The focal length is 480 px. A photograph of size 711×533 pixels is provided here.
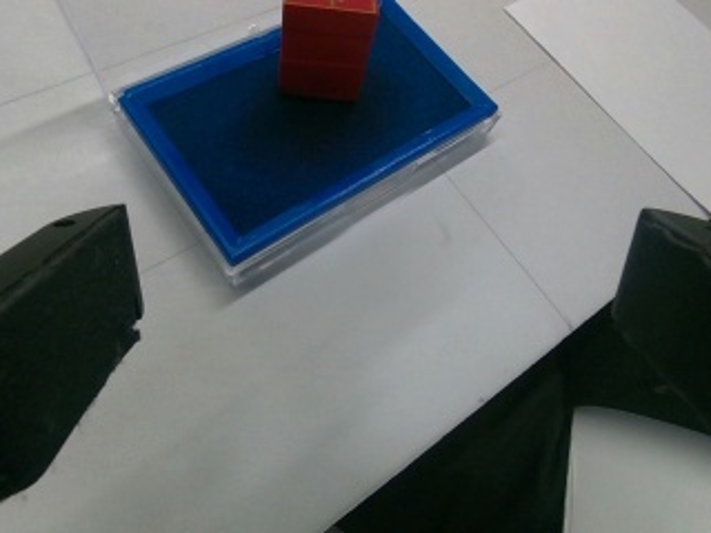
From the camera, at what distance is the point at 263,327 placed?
0.17m

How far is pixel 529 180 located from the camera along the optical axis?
0.709 feet

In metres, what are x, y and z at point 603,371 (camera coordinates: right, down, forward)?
(0.097, 0.042, 0.191)

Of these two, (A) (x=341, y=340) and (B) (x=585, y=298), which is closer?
(A) (x=341, y=340)

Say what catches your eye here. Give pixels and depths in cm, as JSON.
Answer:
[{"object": "red block", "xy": [329, 43], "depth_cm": 17.0}, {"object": "blue tray", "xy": [303, 143], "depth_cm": 18.7}]

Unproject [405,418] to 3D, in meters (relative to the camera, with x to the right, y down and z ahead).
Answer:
(0.017, 0.052, 0.166)

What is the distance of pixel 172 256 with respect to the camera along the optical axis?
0.17 metres

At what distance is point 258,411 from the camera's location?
0.520 ft

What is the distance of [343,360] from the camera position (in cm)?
17.0

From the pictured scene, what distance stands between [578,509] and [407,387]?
77 millimetres

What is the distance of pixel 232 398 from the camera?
159 millimetres

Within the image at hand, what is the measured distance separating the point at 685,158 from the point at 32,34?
0.31 m

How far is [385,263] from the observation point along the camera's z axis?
189 mm

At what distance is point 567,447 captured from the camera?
183 millimetres

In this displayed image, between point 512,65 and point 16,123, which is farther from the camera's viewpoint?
point 512,65

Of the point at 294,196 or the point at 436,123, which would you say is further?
the point at 436,123

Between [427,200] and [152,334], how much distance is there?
11.9 centimetres

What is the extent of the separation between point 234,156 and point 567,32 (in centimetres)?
19.7
